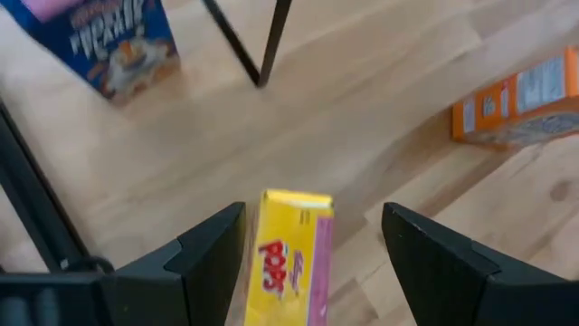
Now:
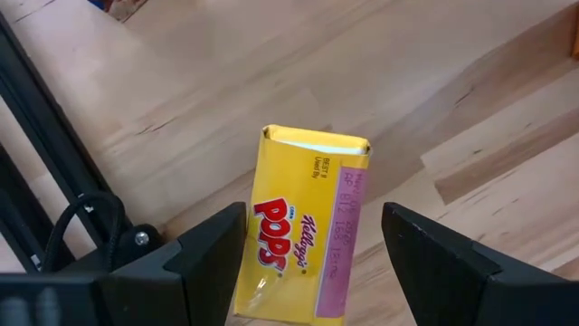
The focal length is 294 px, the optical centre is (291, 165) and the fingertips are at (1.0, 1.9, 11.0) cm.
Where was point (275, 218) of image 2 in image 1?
[274, 254]
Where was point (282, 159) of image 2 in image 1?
[278, 212]
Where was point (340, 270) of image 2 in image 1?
[322, 290]
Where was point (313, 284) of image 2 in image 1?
[303, 302]
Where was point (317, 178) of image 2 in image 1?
[302, 224]
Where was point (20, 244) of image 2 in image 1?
out of view
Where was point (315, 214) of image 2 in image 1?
[302, 249]
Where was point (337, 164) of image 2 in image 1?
[315, 214]
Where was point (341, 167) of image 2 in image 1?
[317, 216]
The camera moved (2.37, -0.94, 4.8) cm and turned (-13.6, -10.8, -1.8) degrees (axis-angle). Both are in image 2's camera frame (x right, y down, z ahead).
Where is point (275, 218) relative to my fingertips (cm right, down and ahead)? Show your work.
In image 1: (274, 254)
Lens distortion: small
Corrected for the turn = (274, 254) rotated by (13.6, 10.8, 1.8) degrees = (328, 182)
Parallax in x = 328 − 275 = 53 px
Pixels from centre = 328 − 291 = 37 px
Depth = (focal length × move right − pixels from centre × move ahead) ÷ parallax = (294 × 2.37 − 37 × 4.8) ÷ 53 = (696.78 − 177.6) ÷ 53 = 519.18 ÷ 53 = 9.8 cm
Right of the camera = (x − centre x) × depth ÷ focal length = (275 − 291) × 9.8 ÷ 294 = -0.5 cm
Down from the camera = (y − centre y) × depth ÷ focal length = (218 − 165) × 9.8 ÷ 294 = 1.8 cm
From the fingertips = (right, down, depth) − fingertips = (-0.5, 1.8, 9.8) − (1.0, 1.9, 11.0) = (-1.5, -0.1, -1.2) cm
Between the fingers? yes
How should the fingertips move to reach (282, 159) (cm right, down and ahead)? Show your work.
In image 1: (278, 212)
Lens distortion: small
Corrected for the turn = (278, 212) rotated by (13.6, 10.8, 1.8) degrees = (333, 142)
Parallax in x = 333 − 282 = 51 px
Pixels from centre = 333 − 291 = 42 px
Depth = (focal length × move right − pixels from centre × move ahead) ÷ parallax = (294 × 2.37 − 42 × 4.8) ÷ 51 = (696.78 − 201.6) ÷ 51 = 495.18 ÷ 51 = 9.7 cm
Right of the camera = (x − centre x) × depth ÷ focal length = (282 − 291) × 9.7 ÷ 294 = -0.3 cm
Down from the camera = (y − centre y) × depth ÷ focal length = (159 − 165) × 9.7 ÷ 294 = -0.2 cm
From the fingertips = (right, down, depth) − fingertips = (-0.3, -0.2, 9.7) − (1.0, 1.9, 11.0) = (-1.3, -2.1, -1.3) cm
Between the fingers? no
